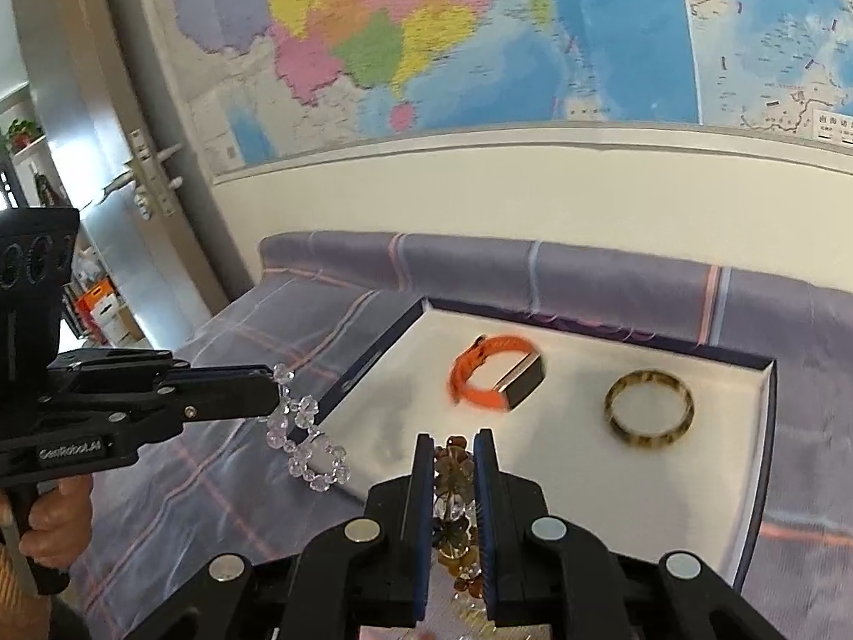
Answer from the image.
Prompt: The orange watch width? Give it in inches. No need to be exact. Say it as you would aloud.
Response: Three inches

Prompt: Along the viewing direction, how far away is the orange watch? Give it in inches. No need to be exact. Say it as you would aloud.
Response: Twelve inches

